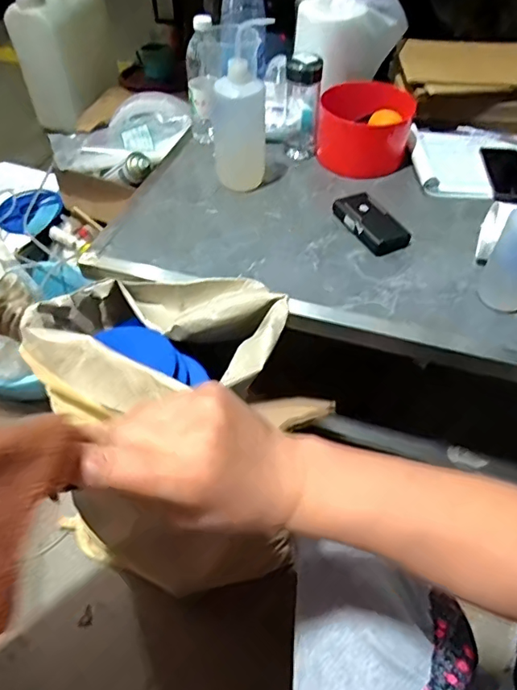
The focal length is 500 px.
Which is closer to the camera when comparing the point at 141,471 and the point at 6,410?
the point at 141,471

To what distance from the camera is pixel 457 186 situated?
929 mm

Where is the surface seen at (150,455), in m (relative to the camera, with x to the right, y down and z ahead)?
(-0.051, 0.053, 0.240)

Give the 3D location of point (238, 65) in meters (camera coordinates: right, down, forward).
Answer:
(-0.030, -0.426, 0.768)

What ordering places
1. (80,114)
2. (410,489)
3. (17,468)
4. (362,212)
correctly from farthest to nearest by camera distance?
1. (80,114)
2. (362,212)
3. (410,489)
4. (17,468)

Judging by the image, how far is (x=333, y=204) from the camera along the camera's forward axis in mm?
831

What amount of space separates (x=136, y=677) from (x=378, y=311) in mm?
698

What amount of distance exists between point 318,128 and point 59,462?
2.849ft

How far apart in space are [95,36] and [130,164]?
2.505ft

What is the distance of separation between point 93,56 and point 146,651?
165.2 cm

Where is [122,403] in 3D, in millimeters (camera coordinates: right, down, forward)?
(-159, 68, 587)

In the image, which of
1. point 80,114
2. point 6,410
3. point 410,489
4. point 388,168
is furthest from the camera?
point 80,114

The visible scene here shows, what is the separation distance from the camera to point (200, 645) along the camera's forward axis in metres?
0.854

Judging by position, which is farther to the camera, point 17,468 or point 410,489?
point 410,489

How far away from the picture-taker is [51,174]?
1320mm

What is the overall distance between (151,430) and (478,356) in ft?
1.774

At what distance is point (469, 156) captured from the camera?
93.5 centimetres

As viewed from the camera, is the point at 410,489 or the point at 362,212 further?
the point at 362,212

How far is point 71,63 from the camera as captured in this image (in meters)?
1.558

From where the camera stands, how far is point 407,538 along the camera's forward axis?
282mm

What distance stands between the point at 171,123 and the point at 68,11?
597 mm

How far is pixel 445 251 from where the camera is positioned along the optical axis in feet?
2.709

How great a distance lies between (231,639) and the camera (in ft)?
2.833
